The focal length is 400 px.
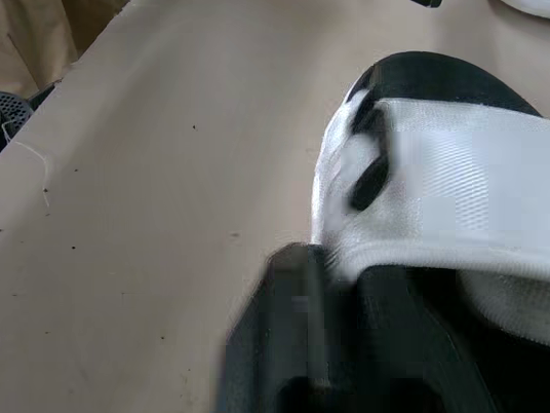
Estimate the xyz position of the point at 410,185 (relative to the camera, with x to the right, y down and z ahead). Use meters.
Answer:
(0.026, -0.004, 0.077)

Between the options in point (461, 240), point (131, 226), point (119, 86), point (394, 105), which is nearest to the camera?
point (461, 240)

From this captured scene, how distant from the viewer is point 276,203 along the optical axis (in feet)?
0.49

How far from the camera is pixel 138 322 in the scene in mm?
117

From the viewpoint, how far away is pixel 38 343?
0.374 ft

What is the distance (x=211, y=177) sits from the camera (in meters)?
0.16

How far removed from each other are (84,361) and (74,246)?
40 mm

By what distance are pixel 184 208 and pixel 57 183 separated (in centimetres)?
4.8

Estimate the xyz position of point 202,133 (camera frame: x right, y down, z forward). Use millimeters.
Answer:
(-31, -31, 172)

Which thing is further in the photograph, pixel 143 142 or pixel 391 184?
pixel 143 142

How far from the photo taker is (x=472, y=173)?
7.9 centimetres

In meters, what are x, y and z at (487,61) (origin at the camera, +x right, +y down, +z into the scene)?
(0.119, -0.081, 0.219)

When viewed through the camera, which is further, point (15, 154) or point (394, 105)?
point (15, 154)

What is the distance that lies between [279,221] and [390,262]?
80 millimetres

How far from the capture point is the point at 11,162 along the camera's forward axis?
157 millimetres

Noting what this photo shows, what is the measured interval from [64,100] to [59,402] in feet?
0.42

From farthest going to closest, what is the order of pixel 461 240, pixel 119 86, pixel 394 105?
pixel 119 86 → pixel 394 105 → pixel 461 240

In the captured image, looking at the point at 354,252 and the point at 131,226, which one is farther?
the point at 131,226

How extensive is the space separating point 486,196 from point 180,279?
0.09 metres

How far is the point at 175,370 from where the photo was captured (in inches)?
4.28

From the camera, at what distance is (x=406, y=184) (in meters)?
0.08

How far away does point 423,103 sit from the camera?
0.10 m

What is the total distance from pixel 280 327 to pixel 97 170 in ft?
0.40
